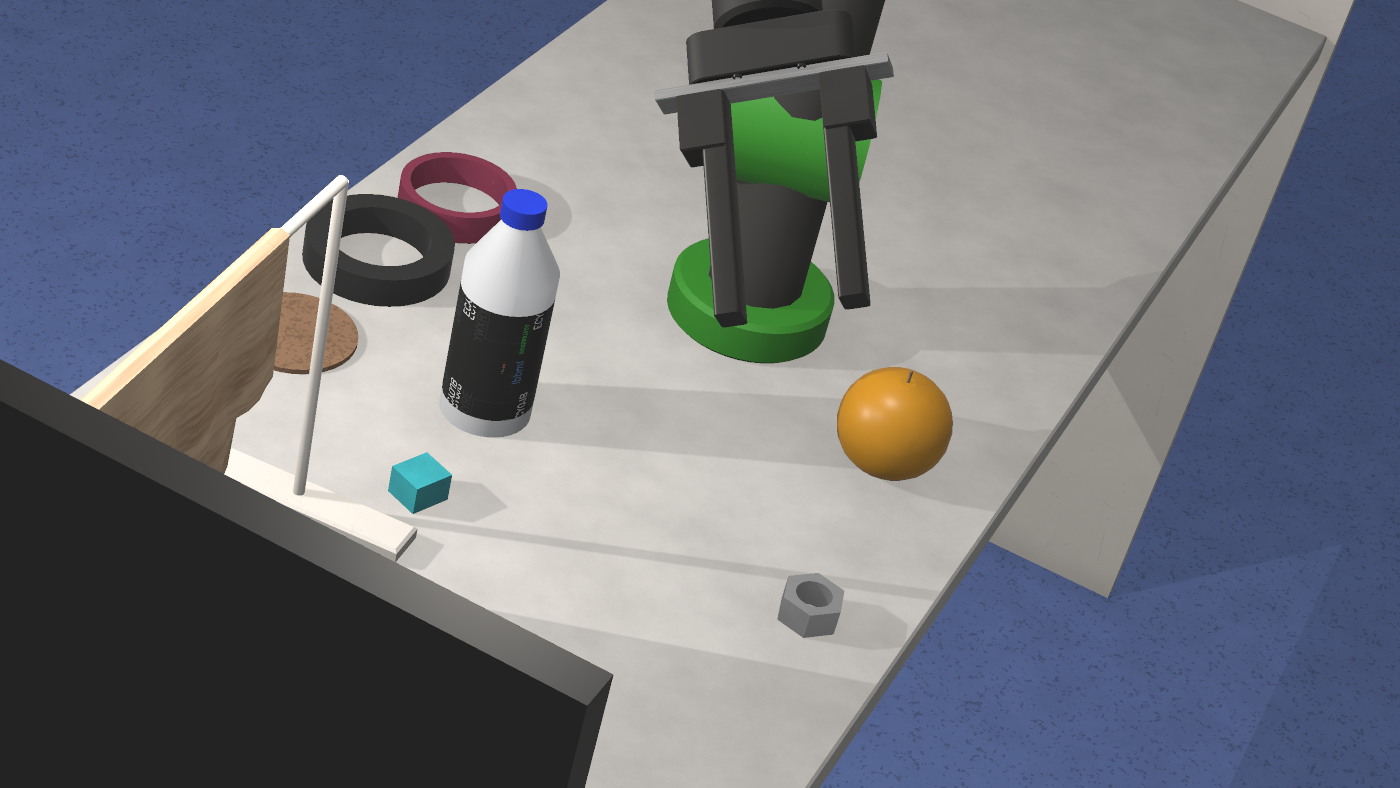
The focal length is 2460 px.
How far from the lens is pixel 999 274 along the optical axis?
6.614 ft

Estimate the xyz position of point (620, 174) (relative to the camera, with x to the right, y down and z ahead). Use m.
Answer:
(-0.065, -0.180, 2.018)

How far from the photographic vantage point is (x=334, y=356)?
174.3 centimetres

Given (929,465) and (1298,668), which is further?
(1298,668)

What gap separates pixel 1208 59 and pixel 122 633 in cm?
165.3

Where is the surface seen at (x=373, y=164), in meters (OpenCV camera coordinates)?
(-0.446, -0.314, 3.368)

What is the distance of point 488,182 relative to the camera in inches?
76.68

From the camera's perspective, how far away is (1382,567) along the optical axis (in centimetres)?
311.4

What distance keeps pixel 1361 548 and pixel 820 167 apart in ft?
5.302

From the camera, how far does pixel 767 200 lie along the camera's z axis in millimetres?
1790

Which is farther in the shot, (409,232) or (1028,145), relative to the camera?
(1028,145)

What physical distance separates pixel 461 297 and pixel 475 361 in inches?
1.78

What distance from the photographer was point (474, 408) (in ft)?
5.575

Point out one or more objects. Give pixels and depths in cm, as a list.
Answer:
- block (419, 483): 162.6 cm
- nut (807, 614): 160.5 cm

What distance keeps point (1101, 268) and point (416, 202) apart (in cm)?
57.9

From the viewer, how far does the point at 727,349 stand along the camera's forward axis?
6.032ft

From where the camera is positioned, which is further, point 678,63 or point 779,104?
point 678,63

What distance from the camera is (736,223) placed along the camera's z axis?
4.130 feet
